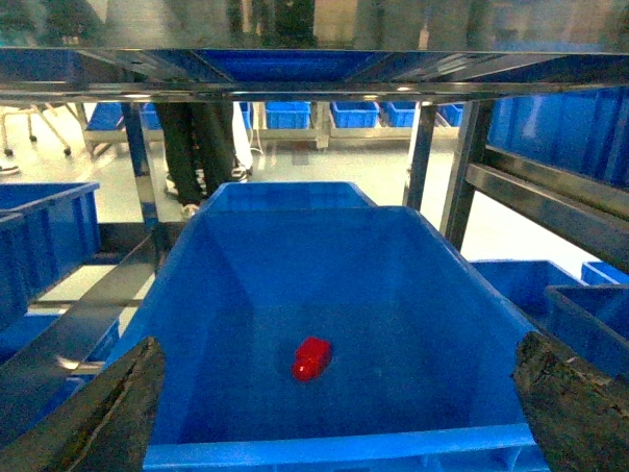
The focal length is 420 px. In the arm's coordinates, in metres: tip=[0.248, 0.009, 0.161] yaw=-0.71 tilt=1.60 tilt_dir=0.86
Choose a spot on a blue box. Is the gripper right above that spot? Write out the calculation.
Blue box: at (327, 451)
Going straight down, the gripper lands: below the picture
Error right in the picture ~ 0.006 m
Error up in the picture ~ 0.073 m
Picture right, in the arm's axes = (cos(yaw), sin(yaw)) = (cos(-0.71), sin(-0.71)) = (0.758, -0.652)
Picture up, in the arm's axes = (-sin(yaw), cos(yaw)) = (0.652, 0.758)
Move = error right * picture right + error up * picture up = 0.006 * (0.758, -0.652) + 0.073 * (0.652, 0.758) = (0.052, 0.051) m
Target = tip + move = (0.248, 0.009) + (0.052, 0.051) = (0.300, 0.060) m
Distance to move = sqrt(0.052**2 + 0.051**2) = 0.073 m
Lined up (within 0.02 m)? 0.073 >= 0.02, so no
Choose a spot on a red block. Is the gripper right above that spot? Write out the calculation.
Red block: at (311, 357)
Going straight down, the gripper lands: below the picture
Error right in the picture ~ 0.001 m
Error up in the picture ~ 0.328 m
Picture right, in the arm's axes = (cos(yaw), sin(yaw)) = (cos(-0.71), sin(-0.71)) = (0.758, -0.652)
Picture up, in the arm's axes = (-sin(yaw), cos(yaw)) = (0.652, 0.758)
Move = error right * picture right + error up * picture up = 0.001 * (0.758, -0.652) + 0.328 * (0.652, 0.758) = (0.215, 0.248) m
Target = tip + move = (0.248, 0.009) + (0.215, 0.248) = (0.463, 0.257) m
Distance to move = sqrt(0.215**2 + 0.248**2) = 0.328 m
Lined up (within 0.02 m)? 0.328 >= 0.02, so no
